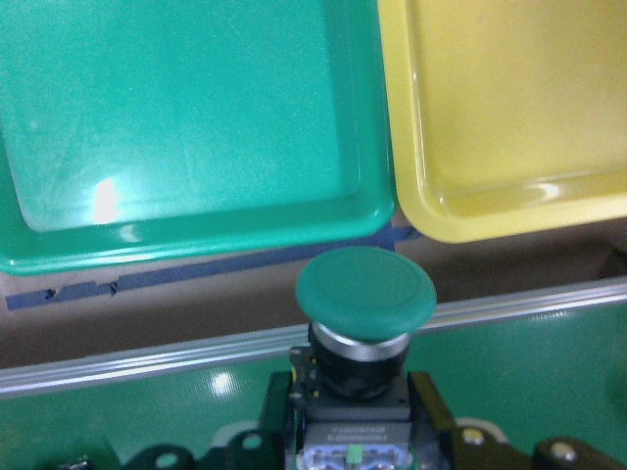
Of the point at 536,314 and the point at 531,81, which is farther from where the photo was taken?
the point at 531,81

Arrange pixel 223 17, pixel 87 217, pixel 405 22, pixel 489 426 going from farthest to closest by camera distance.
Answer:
1. pixel 87 217
2. pixel 223 17
3. pixel 405 22
4. pixel 489 426

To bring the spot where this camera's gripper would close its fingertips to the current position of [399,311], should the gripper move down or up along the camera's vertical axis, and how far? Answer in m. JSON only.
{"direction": "up", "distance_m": 0.036}

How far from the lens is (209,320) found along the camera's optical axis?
0.30 metres

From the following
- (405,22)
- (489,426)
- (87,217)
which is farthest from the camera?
(87,217)

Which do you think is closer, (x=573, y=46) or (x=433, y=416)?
(x=433, y=416)

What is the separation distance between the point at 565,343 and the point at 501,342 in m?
0.04

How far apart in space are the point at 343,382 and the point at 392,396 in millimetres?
16

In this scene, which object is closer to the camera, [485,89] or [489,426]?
[489,426]

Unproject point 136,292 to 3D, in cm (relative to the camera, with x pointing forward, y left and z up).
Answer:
(29.5, 11.6, -3.7)

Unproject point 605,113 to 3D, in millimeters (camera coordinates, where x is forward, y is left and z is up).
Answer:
(283, -181, 76)

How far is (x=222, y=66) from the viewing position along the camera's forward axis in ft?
0.87

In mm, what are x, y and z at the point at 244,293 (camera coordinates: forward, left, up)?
(299, 47, -38)

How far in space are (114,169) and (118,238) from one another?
42mm

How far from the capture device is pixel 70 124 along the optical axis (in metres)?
0.27

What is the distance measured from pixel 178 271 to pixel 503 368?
20.1 centimetres

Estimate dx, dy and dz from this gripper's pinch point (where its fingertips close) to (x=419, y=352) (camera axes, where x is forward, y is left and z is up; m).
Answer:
(0.079, -0.043, -0.004)

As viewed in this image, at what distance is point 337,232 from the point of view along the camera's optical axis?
26.7cm

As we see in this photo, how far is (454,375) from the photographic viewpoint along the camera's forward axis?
0.797ft

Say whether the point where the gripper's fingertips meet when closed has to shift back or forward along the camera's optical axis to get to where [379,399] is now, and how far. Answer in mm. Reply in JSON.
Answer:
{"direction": "back", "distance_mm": 26}

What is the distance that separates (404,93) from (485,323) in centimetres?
12.9

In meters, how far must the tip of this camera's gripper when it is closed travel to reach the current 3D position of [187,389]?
0.11

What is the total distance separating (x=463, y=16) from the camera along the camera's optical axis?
0.870 ft

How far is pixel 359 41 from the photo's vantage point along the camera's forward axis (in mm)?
260

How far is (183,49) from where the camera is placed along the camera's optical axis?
0.26m

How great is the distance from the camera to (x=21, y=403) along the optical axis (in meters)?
0.23
